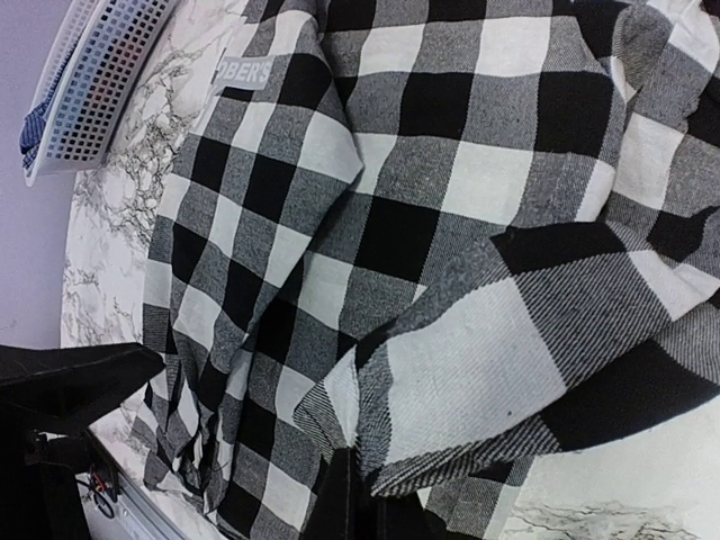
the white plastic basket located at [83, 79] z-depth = 34 centimetres
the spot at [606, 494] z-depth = 14 centimetres
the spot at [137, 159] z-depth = 39 centimetres
